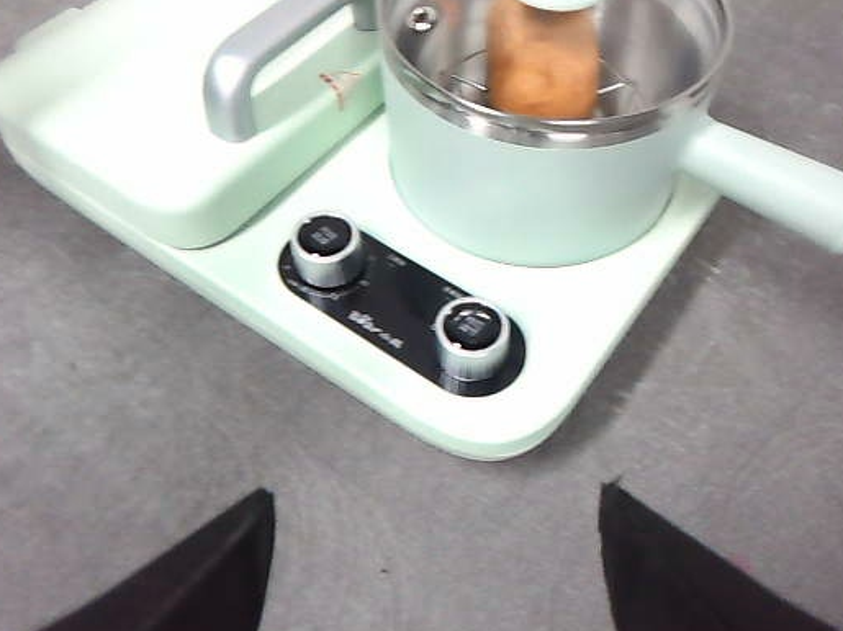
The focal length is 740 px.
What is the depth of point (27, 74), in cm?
38.8
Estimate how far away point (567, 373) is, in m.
0.33
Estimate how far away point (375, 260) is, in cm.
36.2
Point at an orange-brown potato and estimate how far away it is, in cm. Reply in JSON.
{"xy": [544, 59], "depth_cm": 33.0}
